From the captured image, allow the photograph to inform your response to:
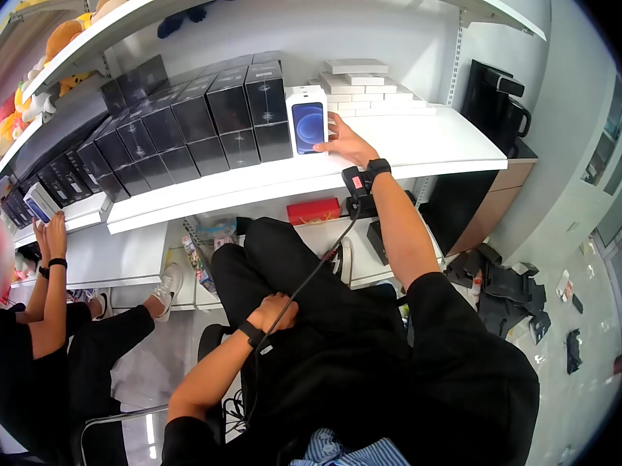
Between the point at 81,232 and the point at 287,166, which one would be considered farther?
the point at 81,232

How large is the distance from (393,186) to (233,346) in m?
0.39

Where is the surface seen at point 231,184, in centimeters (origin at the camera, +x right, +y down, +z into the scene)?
(-16.7, -10.3, 48.1)

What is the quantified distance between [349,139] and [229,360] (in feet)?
1.61

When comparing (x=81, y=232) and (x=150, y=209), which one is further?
(x=81, y=232)

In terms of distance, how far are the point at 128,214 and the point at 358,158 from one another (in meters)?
0.55

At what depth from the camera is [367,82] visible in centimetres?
57.8

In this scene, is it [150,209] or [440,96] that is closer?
[150,209]

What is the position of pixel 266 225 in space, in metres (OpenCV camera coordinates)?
(-0.121, -0.020, 0.642)

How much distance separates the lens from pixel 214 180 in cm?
49.5

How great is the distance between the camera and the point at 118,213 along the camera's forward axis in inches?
18.45

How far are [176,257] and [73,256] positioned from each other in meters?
0.58

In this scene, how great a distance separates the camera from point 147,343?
1.02 meters

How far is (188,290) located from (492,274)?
168.7cm

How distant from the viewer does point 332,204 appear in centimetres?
114.9

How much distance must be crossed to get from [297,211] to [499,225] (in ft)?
4.30

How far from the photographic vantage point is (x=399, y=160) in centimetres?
60.1

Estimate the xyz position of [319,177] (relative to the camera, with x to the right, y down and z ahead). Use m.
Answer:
(0.018, -0.117, 0.494)

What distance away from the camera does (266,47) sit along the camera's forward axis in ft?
2.91

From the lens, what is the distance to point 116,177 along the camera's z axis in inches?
17.60

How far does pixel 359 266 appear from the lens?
3.554 ft
